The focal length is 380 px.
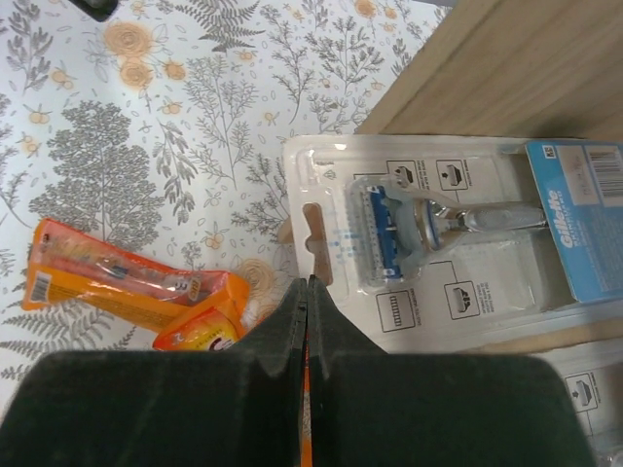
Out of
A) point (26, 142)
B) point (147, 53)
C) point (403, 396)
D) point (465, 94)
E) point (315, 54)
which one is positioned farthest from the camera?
point (315, 54)

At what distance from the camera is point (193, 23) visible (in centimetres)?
42.0

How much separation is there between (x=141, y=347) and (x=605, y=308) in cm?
33.2

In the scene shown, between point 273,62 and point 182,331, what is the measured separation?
312 mm

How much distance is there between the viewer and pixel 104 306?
292mm

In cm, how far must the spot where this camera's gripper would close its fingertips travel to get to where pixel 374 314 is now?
3.3

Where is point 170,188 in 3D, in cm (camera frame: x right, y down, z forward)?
(-13.5, -4.7, 36.5)

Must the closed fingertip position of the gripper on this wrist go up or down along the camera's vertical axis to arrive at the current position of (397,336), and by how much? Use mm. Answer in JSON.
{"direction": "down", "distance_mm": 23}

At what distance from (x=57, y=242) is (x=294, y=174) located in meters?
0.234

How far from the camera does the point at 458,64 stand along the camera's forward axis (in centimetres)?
13.6

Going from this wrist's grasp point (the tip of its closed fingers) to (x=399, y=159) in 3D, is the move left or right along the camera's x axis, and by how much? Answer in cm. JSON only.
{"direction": "right", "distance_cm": 4.4}

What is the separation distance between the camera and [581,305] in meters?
0.202

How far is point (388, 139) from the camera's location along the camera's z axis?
0.185 meters

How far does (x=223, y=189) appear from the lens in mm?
381

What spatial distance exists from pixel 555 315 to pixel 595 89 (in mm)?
110

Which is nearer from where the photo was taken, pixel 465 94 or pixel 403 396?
pixel 403 396

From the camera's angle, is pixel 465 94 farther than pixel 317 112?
No

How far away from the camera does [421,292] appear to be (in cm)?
17.2

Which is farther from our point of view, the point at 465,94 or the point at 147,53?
the point at 147,53

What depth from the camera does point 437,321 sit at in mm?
170

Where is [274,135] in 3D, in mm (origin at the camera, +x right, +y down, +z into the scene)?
(-41, -110, 413)

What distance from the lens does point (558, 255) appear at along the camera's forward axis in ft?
0.664

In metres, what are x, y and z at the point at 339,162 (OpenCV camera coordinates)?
(0.012, -0.034, 0.174)

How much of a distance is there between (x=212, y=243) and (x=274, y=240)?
0.061 metres

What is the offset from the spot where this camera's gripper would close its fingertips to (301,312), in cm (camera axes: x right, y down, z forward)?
(-0.2, 0.2, -4.3)

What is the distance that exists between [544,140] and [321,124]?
27.2 centimetres

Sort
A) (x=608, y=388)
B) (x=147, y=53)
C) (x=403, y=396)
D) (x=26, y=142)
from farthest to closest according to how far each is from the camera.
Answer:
1. (x=147, y=53)
2. (x=26, y=142)
3. (x=608, y=388)
4. (x=403, y=396)
